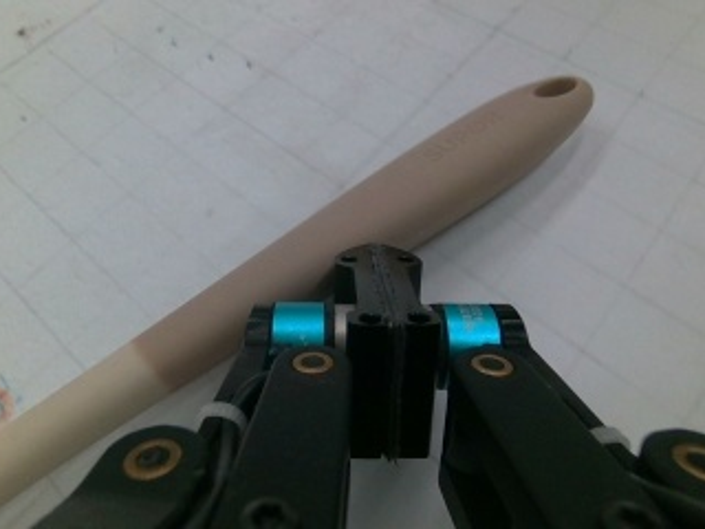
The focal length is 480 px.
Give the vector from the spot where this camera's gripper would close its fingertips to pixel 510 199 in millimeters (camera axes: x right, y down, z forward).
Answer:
(38, -25, 16)

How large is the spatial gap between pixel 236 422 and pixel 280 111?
0.108m

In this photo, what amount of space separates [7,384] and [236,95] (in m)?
0.103

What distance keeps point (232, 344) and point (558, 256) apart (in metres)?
0.082

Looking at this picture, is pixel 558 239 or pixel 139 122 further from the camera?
pixel 139 122

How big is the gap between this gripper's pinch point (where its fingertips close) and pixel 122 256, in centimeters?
6.7

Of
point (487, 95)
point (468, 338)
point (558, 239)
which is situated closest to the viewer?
point (468, 338)

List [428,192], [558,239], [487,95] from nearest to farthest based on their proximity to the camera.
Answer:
1. [428,192]
2. [558,239]
3. [487,95]

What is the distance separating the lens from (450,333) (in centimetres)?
7.8

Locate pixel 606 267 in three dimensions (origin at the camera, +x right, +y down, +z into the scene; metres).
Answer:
(0.062, 0.001, 0.120)

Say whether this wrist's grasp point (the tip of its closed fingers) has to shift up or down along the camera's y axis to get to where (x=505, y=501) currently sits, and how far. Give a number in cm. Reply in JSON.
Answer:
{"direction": "down", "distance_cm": 1.9}

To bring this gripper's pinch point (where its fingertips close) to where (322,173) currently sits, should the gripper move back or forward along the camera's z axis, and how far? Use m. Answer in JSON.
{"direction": "forward", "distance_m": 0.021}

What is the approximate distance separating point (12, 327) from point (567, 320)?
13.8 centimetres

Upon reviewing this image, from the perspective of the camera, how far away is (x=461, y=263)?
12.2 centimetres

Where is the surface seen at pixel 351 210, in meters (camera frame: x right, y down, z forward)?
(0.000, -0.011, 0.100)

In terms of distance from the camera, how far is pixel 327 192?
13.2cm

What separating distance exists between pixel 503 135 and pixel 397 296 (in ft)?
0.166

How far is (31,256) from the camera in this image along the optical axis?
0.126 metres

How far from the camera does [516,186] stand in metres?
0.131

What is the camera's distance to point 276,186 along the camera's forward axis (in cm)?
13.4

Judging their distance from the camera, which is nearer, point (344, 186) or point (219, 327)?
point (219, 327)

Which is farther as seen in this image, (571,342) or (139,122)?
(139,122)

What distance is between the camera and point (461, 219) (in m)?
0.127

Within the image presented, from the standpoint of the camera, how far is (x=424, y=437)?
7.7 centimetres

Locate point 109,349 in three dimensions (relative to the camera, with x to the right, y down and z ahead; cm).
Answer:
(-6.0, 2.1, 11.4)

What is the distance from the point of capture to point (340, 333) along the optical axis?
77 mm

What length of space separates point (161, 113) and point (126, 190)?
0.030m
